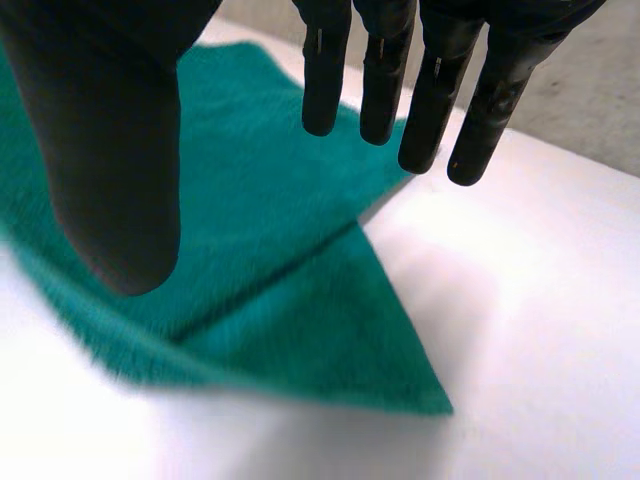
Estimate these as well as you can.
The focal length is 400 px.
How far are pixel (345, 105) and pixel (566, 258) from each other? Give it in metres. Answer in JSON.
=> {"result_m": 0.344}
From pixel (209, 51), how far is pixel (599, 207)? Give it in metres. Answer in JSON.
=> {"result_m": 0.570}
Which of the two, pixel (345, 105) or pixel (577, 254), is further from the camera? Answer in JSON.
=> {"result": "pixel (345, 105)"}
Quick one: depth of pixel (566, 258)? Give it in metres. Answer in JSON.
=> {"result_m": 0.350}
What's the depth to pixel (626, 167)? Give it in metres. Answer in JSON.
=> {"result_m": 0.542}
